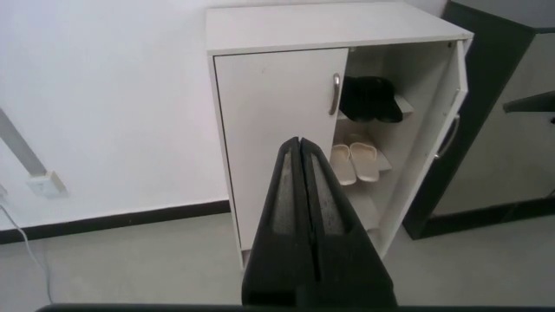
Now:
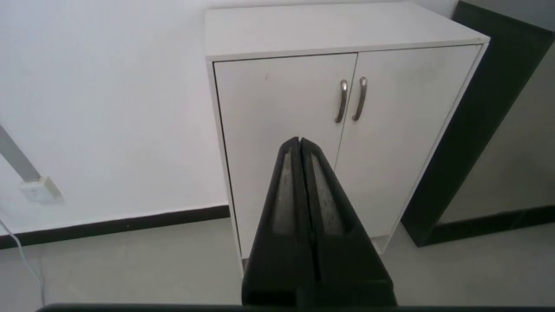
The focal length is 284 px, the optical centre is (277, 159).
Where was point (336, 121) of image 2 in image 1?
[330, 113]
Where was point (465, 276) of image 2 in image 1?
[458, 267]
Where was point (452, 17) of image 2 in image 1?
[441, 16]
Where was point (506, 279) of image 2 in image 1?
[498, 270]
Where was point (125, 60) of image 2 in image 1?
[129, 58]
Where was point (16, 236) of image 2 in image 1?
[22, 230]
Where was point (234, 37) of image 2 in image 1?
[233, 34]
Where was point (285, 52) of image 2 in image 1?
[280, 47]
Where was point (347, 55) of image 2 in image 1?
[337, 49]
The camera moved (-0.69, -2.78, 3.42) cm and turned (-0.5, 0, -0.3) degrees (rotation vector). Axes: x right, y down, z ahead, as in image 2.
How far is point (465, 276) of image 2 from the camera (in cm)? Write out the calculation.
In image 1: (458, 267)
Lens distortion: small
Without the rotation = (458, 267) rotated by (0.5, 0, 0.3) degrees = (457, 265)
Shift in y = 265 − 276 = -11 px
Pixels from centre = 265 − 159 = 106 px
Depth = (focal length × move down − pixels from centre × move ahead) / shift = (284 × (-2.78) − 106 × 3.42) / (-11) = (-789.52 − 362.52) / (-11) = -1152.04 / (-11) = 104.7 cm
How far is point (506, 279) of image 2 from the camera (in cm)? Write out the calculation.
In image 1: (498, 270)
Lens distortion: small
Without the rotation = (498, 270) rotated by (0.5, 0, 0.3) degrees = (497, 268)
Shift in y = 268 − 279 = -11 px
Pixels from centre = 268 − 159 = 109 px
Depth = (focal length × move down − pixels from centre × move ahead) / shift = (284 × (-2.78) − 109 × 3.42) / (-11) = (-789.52 − 372.78) / (-11) = -1162.3 / (-11) = 105.7 cm
